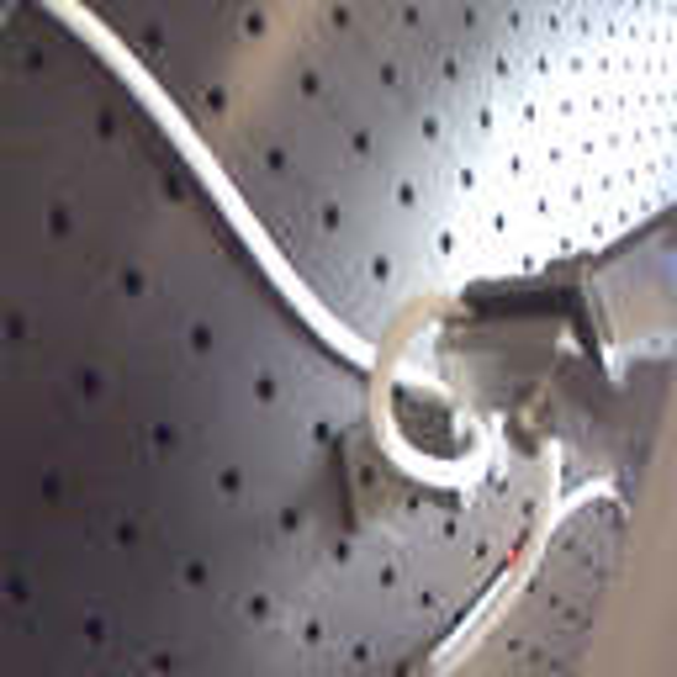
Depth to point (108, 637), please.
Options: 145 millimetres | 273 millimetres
145 millimetres
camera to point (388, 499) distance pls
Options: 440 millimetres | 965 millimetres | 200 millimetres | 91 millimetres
200 millimetres
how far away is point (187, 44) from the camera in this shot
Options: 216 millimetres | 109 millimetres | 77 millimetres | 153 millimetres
153 millimetres
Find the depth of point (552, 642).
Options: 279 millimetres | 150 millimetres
279 millimetres
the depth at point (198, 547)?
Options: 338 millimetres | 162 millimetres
162 millimetres
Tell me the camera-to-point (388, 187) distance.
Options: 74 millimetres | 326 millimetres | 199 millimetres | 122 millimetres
199 millimetres
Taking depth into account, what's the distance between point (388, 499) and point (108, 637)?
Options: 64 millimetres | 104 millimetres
104 millimetres
